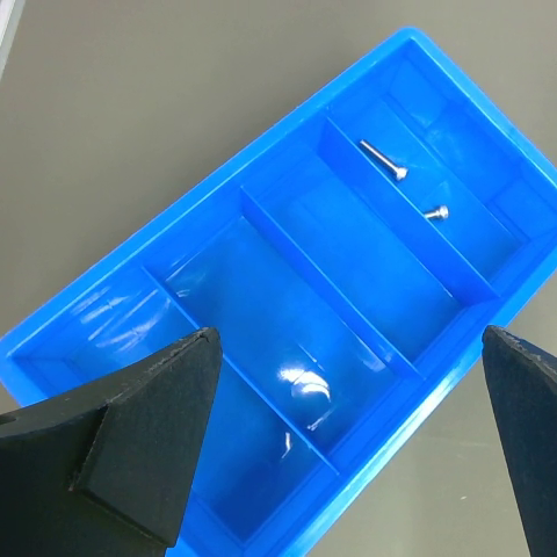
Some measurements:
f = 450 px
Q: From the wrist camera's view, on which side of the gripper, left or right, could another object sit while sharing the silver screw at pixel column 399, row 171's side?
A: Right.
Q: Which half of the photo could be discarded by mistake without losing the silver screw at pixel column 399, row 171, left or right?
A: Left.
